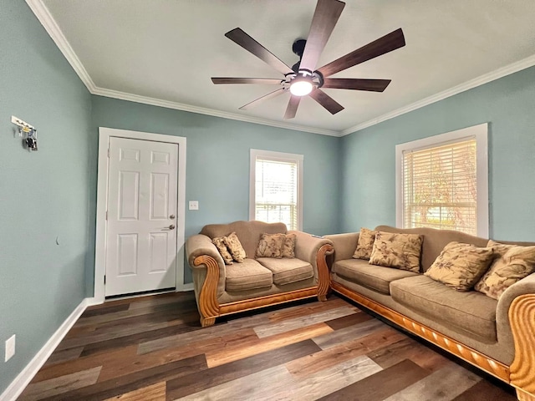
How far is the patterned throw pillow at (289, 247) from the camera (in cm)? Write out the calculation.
Opposite edges: (289, 233), (288, 258)
Actual size ≈ 35.3 cm
Size in pixels = sqrt((289 - 288)^2 + (258 - 233)^2) = 25 px
Focal length ≈ 220 px
Depth = focal length * actual size / size in pixels = 220 * 35.3 / 25 = 310.6 cm
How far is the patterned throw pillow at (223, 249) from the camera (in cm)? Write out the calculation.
Opposite edges: (216, 237), (230, 264)
Actual size ≈ 39.3 cm
Size in pixels = sqrt((230 - 216)^2 + (264 - 237)^2) = 30 px
Depth = focal length * actual size / size in pixels = 220 * 39.3 / 30 = 288.2 cm
